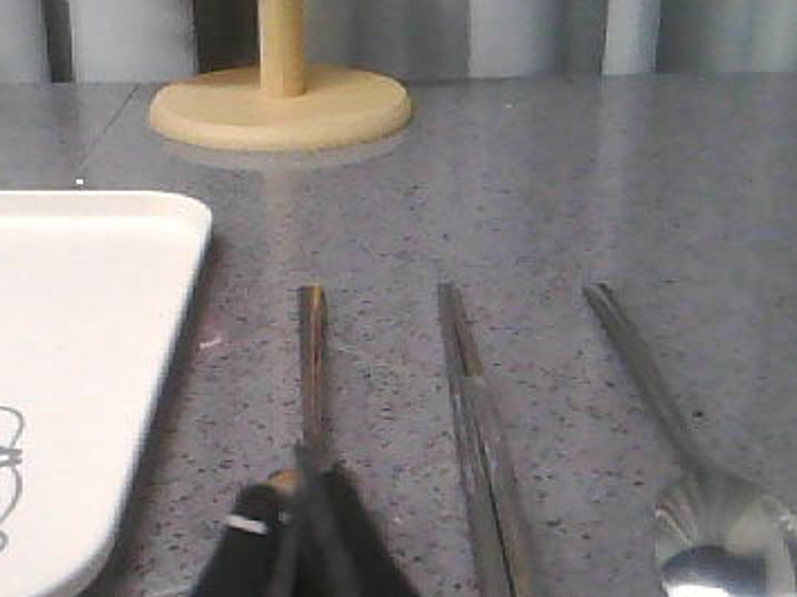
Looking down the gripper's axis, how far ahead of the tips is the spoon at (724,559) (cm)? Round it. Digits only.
12
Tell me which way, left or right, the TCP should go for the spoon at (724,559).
right
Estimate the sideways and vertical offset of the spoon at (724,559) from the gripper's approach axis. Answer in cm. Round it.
right by 10, down by 8
